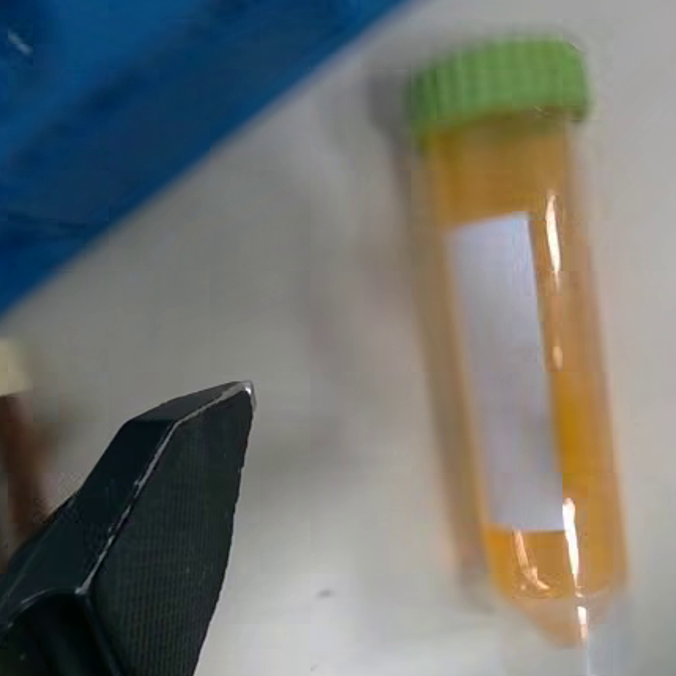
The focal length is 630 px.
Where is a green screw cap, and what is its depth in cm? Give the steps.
Position in the image: (500, 78)
Edge pixels: (407, 93), (585, 74)
Span in pixels = sqrt((585 - 407)^2 + (93 - 74)^2) = 179 px
Real span: about 3.5 cm
Distance from the camera = focal length * real span / span in pixels = 630 * 3.5 / 179 = 12.3 cm
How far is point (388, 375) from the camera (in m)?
0.148
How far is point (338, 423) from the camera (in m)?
0.149
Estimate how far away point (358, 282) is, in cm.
14.8
